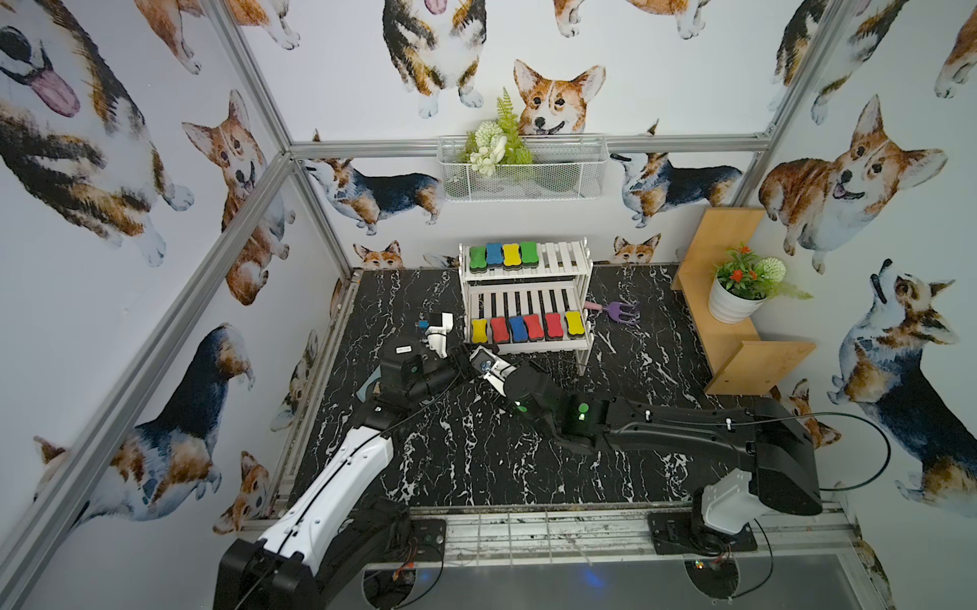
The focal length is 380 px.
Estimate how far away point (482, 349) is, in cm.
64.8
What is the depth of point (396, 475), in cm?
83.7
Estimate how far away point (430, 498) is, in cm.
80.8
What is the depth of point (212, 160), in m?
0.71
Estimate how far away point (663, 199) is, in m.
1.10
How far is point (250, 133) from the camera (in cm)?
83.0
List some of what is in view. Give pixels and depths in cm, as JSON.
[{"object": "white wooden shelf", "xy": [562, 274], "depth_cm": 84.9}, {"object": "white wire basket", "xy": [558, 160], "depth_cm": 95.5}, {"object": "purple pink toy rake", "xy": [616, 309], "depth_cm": 113.1}, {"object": "wooden corner shelf", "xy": [739, 363], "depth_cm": 83.1}, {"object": "artificial fern white flowers", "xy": [492, 145], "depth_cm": 80.3}, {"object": "potted plant white pot", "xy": [743, 281], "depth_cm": 90.2}]
